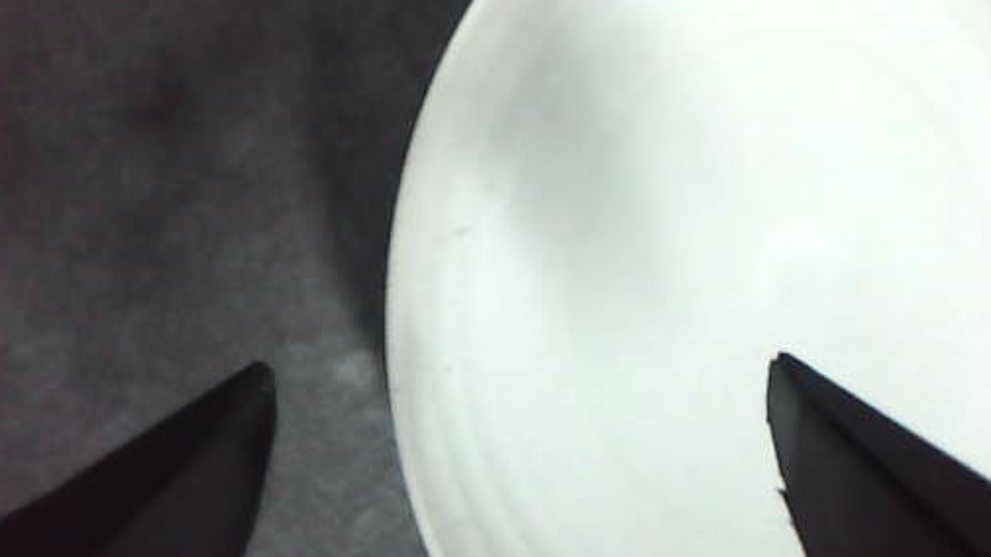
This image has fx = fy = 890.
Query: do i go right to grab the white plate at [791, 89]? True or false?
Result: True
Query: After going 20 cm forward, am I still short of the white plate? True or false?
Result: False
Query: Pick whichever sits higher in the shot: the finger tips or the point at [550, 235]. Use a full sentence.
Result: The point at [550, 235] is higher in the shot.
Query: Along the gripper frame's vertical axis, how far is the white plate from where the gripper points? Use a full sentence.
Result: To line the gripper up with the white plate in its own frame, it must move 1.5 cm up.
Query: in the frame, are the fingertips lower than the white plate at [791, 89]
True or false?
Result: True.
